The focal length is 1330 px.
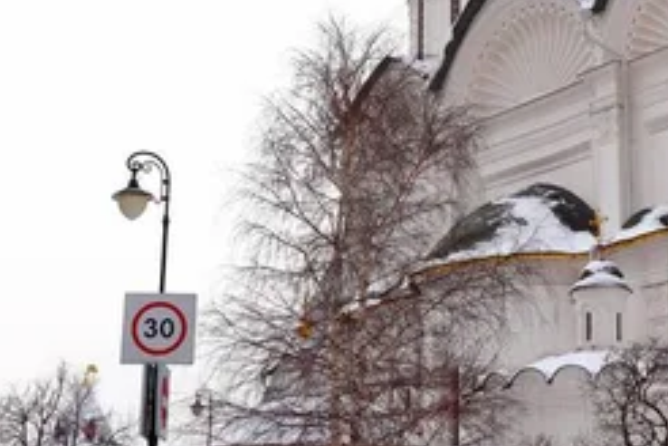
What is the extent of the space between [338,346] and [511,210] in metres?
10.1

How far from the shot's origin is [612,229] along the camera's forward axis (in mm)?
25280

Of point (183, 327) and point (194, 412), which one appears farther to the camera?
point (194, 412)

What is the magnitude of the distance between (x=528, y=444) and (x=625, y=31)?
31.4 feet

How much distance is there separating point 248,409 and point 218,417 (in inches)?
33.6

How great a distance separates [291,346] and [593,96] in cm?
1142

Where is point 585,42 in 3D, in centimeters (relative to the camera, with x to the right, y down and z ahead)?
(531, -382, 2771)

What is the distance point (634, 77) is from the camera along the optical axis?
26.5m

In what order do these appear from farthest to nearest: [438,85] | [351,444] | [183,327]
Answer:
[438,85] > [351,444] > [183,327]

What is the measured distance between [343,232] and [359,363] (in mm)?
2068

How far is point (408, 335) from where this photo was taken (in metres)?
17.5

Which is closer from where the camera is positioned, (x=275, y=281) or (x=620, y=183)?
(x=275, y=281)

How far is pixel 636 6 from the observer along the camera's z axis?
87.6 ft

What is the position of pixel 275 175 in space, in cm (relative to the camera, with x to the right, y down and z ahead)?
(-79, -66, 1864)

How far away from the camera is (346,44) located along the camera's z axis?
1911 cm

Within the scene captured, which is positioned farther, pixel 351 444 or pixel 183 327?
pixel 351 444

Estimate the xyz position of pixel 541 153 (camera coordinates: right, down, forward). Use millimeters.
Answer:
(4495, -1487, 28616)

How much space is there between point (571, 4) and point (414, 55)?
26.5 feet

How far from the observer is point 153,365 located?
42.7ft

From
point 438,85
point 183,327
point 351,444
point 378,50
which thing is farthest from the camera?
point 438,85

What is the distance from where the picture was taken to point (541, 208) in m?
26.3

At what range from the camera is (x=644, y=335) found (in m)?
24.0

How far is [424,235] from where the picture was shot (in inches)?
753
